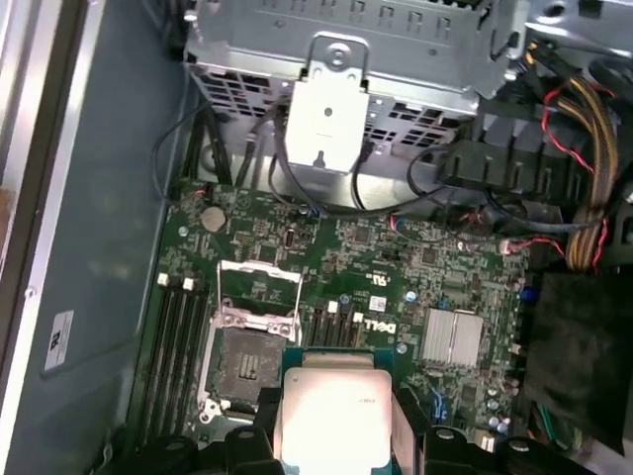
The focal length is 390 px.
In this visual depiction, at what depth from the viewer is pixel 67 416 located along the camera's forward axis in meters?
0.232

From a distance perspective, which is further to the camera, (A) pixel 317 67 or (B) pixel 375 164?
(B) pixel 375 164

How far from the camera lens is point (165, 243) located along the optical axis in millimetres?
323

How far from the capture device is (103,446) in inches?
11.59

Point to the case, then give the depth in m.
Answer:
(100, 198), 0.220 m

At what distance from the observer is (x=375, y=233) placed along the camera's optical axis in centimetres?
32.7

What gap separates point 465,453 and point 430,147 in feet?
0.858

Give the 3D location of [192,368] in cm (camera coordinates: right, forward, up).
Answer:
(-9.9, 31.7, -10.3)

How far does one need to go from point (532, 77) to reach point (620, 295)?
0.455 ft

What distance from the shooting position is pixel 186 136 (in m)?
0.345

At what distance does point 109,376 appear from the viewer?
11.00 inches

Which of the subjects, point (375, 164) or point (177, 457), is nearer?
point (177, 457)

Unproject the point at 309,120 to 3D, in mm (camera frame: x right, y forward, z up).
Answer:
(-3, 247, 76)

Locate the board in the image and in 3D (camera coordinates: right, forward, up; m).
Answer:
(396, 257), at (0.066, 0.320, -0.013)

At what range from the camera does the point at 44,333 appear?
0.196 meters

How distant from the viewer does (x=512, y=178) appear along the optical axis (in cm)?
25.6

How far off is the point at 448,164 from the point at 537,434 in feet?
0.710

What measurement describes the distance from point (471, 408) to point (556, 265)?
0.437ft

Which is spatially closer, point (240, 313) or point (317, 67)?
point (317, 67)
